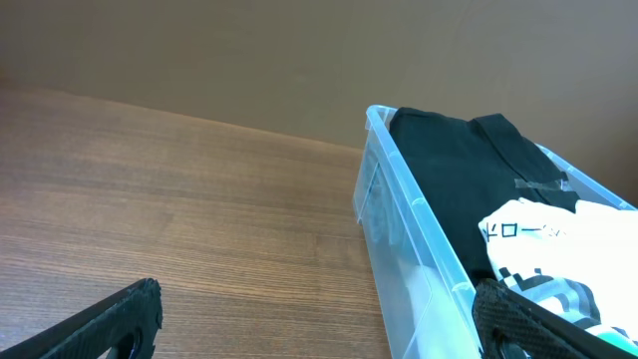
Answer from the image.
Query: From the tips of the fingers, how far is it to the black garment located at (x=469, y=156) (cm)?
Result: 30.7
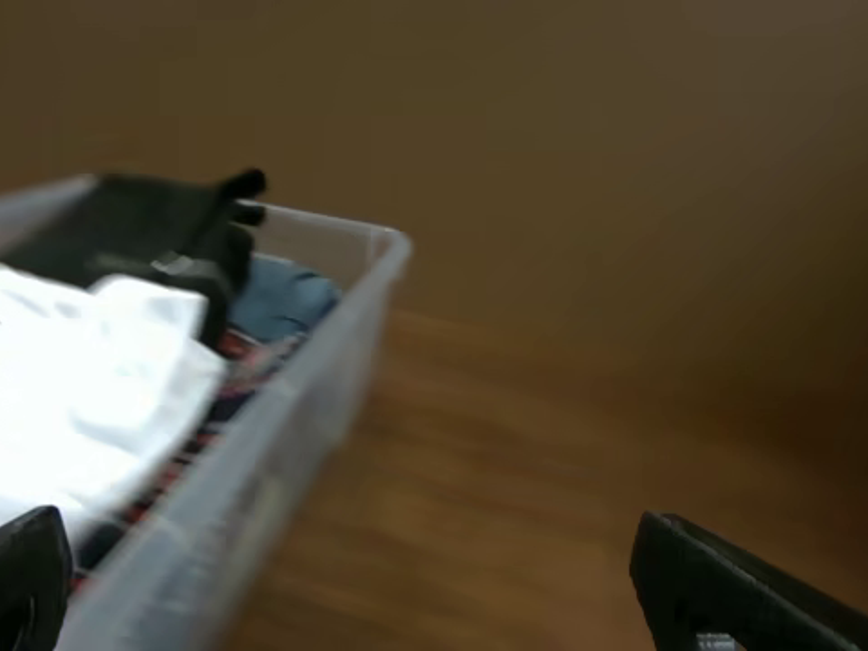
Query: From the tips of the fingers, how far is it to the black garment located at (x=150, y=228) (cm)?
Result: 30.9
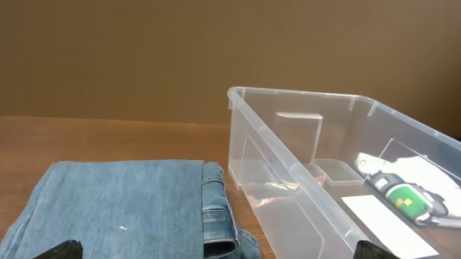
Query: From the tips of the fingers, how far is it to the container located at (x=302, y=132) (cm)?
Result: 42.9
